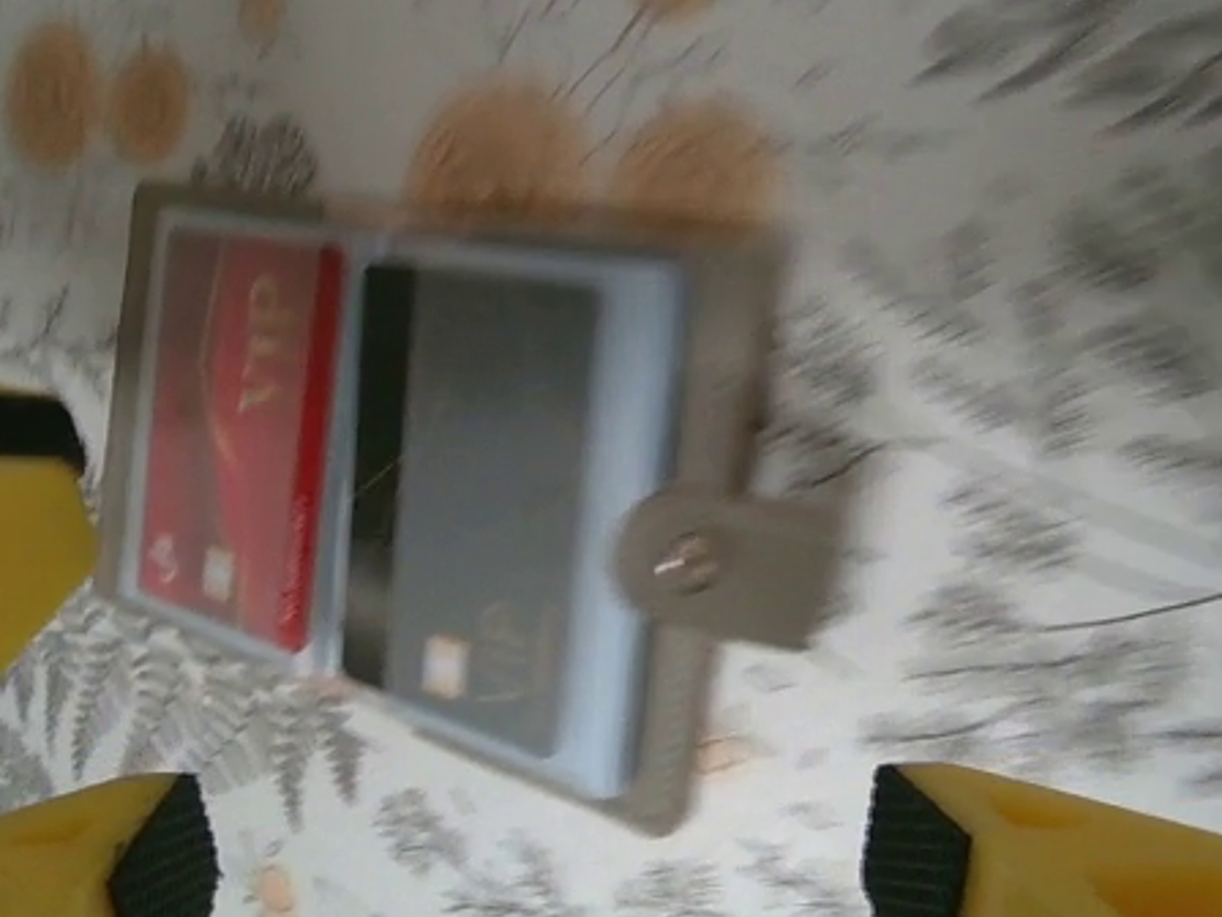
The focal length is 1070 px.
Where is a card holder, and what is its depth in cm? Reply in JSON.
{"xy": [426, 454], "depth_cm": 20.2}
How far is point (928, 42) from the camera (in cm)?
16.3
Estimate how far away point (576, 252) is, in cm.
18.7
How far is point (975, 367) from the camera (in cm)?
16.1
